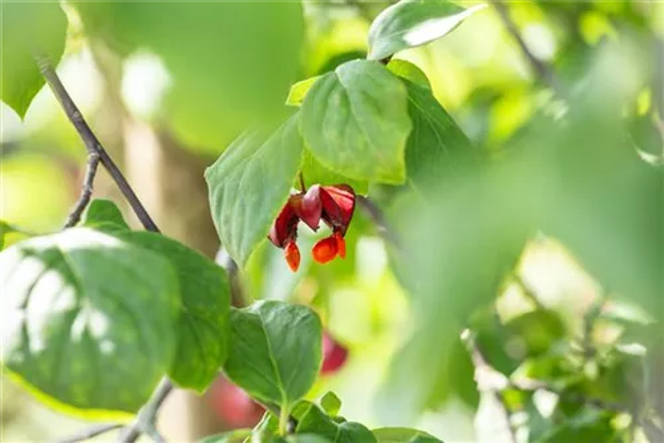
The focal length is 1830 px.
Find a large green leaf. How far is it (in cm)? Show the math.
Position in the image: (194, 311)
Opposite edges: (174, 240), (211, 381)
Size in pixels = √((211 - 174)² + (381 - 240)²) = 146 px
Actual size ≈ 3.9 cm
Distance from the camera = focal length × actual size / size in pixels = 1830 × 3.9 / 146 = 48.9 cm
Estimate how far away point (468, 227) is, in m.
0.40
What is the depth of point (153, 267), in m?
0.46
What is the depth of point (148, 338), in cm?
45.3
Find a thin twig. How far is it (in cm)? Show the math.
Position in the image: (93, 141)
Opposite edges: (37, 57), (153, 231)
Size in pixels = √((153 - 37)² + (231 - 57)²) = 209 px
Actual size ≈ 6.2 cm
Distance from the camera = focal length × actual size / size in pixels = 1830 × 6.2 / 209 = 54.3 cm
